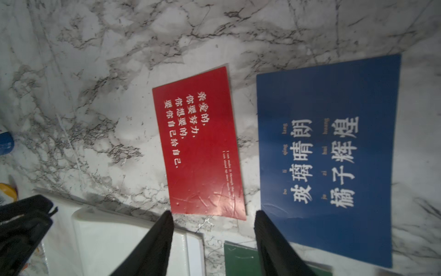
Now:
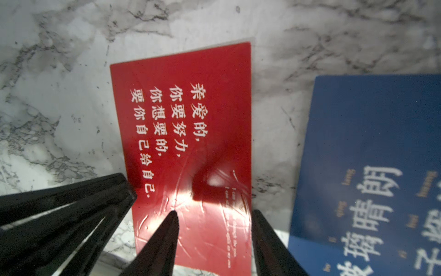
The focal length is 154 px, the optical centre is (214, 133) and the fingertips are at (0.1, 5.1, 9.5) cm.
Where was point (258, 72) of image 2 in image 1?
[230, 76]
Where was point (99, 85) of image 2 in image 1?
[143, 95]
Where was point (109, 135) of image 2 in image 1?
[149, 126]
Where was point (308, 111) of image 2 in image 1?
[258, 94]
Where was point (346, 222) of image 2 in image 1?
[289, 158]
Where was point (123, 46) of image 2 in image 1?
[157, 71]
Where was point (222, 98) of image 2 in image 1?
[215, 97]
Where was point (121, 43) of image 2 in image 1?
[156, 70]
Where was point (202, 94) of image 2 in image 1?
[204, 97]
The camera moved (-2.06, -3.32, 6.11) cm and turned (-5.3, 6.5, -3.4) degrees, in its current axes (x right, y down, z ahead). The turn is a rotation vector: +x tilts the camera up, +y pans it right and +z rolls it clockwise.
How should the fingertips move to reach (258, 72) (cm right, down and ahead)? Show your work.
Same point in image 1: (230, 76)
Lens distortion: small
Corrected for the turn = (230, 76) rotated by (5.3, -6.5, 3.4) degrees = (217, 60)
Disparity in x = 217 - 258 = -41 px
Pixels from centre = 217 - 214 = 3 px
Depth = (focal length * move right - pixels from centre * move ahead) / disparity = (154 * (-2.06) - 3 * 6.11) / (-41) = (-317.24 - 18.33) / (-41) = -335.57 / (-41) = 8.2 cm
Right of the camera = (x - centre x) * depth / focal length = (258 - 214) * 8.2 / 154 = 2.3 cm
Down from the camera = (y - centre y) * depth / focal length = (72 - 133) * 8.2 / 154 = -3.2 cm
From the fingertips = (right, down, depth) - fingertips = (2.3, -3.2, 8.2) - (0.1, 5.1, 9.5) = (2.2, -8.3, -1.3) cm
If I closed now, would that point be between the fingertips? no
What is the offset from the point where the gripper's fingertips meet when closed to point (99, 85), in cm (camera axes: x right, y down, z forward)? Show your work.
Same point in image 1: (143, 95)
Lens distortion: small
Corrected for the turn = (143, 95) rotated by (5.3, -6.5, 3.4) degrees = (121, 71)
Disparity in x = 121 - 99 = 22 px
Pixels from centre = 121 - 214 = -93 px
Depth = (focal length * move right - pixels from centre * move ahead) / disparity = (154 * (-2.06) - (-93) * 6.11) / 22 = (-317.24 - (-568.23)) / 22 = 250.99 / 22 = 11.4 cm
Right of the camera: about -8.5 cm
Down from the camera: about -3.3 cm
From the fingertips = (right, down, depth) - fingertips = (-8.5, -3.3, 11.4) - (0.1, 5.1, 9.5) = (-8.6, -8.4, 1.9) cm
If I closed now, would that point be between the fingertips? no
